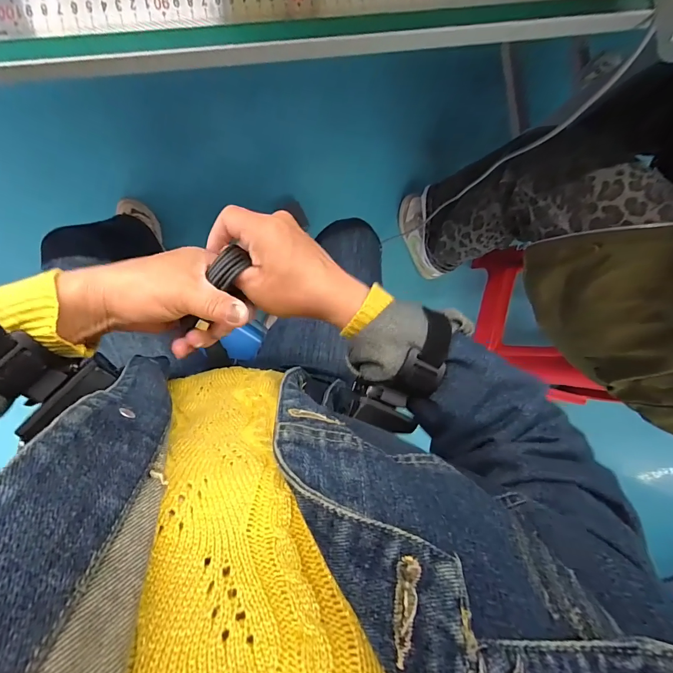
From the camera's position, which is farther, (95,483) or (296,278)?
(296,278)

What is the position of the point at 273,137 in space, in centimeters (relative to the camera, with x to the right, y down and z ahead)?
(-17.5, -53.0, 95.9)

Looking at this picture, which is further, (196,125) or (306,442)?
(196,125)

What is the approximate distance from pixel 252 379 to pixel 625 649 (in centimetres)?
24.4

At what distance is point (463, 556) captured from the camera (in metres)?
0.151

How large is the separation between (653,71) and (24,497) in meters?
1.107

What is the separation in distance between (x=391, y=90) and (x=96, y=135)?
0.783 meters

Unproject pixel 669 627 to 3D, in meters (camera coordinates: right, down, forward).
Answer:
(0.126, 0.112, 0.156)

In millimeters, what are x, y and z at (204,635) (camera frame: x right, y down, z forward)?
(-45, 99, 119)

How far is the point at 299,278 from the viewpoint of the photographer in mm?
252

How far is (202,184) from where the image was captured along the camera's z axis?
3.222 ft

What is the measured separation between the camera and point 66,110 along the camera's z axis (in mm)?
836

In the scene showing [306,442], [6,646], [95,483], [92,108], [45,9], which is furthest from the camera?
[92,108]

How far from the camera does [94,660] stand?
3.55 inches

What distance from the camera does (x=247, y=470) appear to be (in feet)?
0.569

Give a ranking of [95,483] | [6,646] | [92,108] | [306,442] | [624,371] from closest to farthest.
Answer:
[6,646], [95,483], [306,442], [624,371], [92,108]

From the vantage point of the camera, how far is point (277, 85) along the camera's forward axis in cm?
88.7

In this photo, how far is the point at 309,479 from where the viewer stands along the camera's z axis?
15.8 cm

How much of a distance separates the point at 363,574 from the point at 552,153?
731mm

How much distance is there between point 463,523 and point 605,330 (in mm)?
552

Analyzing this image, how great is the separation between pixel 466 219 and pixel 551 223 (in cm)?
19.6

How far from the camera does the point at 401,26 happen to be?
298mm

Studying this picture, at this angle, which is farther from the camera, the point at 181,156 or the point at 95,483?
the point at 181,156
